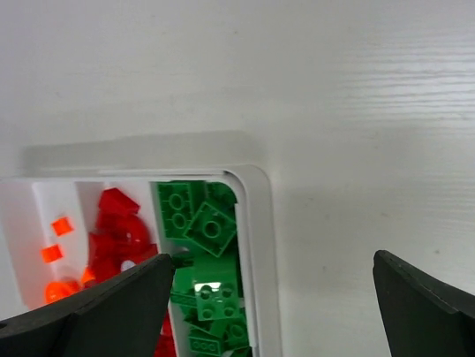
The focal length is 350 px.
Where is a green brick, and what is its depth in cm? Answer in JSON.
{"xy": [210, 230], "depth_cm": 26.6}
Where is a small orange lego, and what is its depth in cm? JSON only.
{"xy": [62, 225], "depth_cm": 35.5}
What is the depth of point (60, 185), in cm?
35.3
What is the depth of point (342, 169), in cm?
26.5
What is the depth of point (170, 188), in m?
0.283
